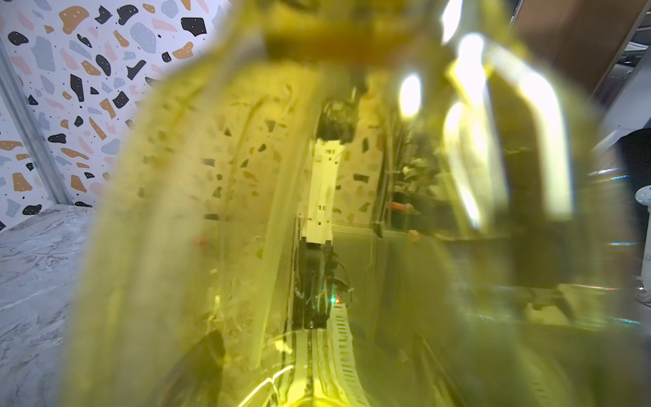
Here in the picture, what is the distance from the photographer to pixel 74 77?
56.3 cm

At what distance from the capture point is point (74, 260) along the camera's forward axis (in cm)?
51.8

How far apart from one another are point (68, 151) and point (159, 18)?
0.441m

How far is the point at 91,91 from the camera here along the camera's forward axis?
1.905 ft

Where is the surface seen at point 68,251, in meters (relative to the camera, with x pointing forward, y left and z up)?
(0.534, 0.596, -0.086)

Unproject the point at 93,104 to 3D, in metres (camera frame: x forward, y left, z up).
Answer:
(0.595, 0.597, 0.264)

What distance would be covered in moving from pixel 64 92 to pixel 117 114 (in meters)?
0.115

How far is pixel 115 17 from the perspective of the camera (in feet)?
1.716

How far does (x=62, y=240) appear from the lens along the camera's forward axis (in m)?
0.555

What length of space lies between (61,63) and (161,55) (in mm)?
232

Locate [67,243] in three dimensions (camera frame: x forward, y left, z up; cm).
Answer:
(55.3, 61.9, -6.9)

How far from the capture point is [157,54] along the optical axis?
1.846 feet

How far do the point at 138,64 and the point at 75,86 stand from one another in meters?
0.171

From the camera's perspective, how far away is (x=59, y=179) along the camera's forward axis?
67.5cm

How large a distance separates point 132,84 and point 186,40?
0.181 metres

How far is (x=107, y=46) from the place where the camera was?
1.786 ft

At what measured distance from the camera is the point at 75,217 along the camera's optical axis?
2.062ft
